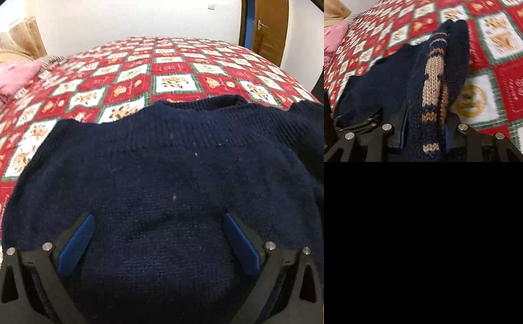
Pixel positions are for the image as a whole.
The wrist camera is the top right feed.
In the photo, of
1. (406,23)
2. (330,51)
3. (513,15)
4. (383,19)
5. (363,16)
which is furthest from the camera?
(363,16)

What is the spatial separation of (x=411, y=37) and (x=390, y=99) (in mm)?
202

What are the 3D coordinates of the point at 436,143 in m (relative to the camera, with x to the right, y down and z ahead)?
(0.009, 0.044, 0.079)

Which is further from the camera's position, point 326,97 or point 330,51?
point 330,51

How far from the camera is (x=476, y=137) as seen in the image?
0.07m

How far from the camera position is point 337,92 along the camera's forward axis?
0.46 meters

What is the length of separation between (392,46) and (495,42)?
11.95 inches

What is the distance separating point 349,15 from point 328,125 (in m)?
2.11

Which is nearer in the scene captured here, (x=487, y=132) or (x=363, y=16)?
(x=487, y=132)

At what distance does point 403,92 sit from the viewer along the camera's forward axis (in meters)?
0.23

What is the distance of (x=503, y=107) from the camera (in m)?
0.15

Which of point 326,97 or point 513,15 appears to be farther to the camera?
point 513,15

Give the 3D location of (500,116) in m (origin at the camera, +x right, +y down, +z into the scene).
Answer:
(0.108, 0.052, 0.148)

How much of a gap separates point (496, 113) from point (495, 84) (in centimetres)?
4.7

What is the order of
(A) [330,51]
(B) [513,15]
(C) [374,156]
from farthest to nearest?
(A) [330,51] → (B) [513,15] → (C) [374,156]

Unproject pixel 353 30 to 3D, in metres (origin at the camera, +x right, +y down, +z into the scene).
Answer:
(-0.651, -0.451, 0.949)

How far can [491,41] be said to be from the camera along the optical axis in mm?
213

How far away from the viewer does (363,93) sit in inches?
10.95

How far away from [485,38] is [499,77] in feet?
0.32

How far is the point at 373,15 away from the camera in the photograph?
81.1 centimetres

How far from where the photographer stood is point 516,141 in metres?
0.12

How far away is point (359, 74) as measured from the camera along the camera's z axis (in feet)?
1.42

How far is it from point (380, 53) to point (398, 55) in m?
0.16
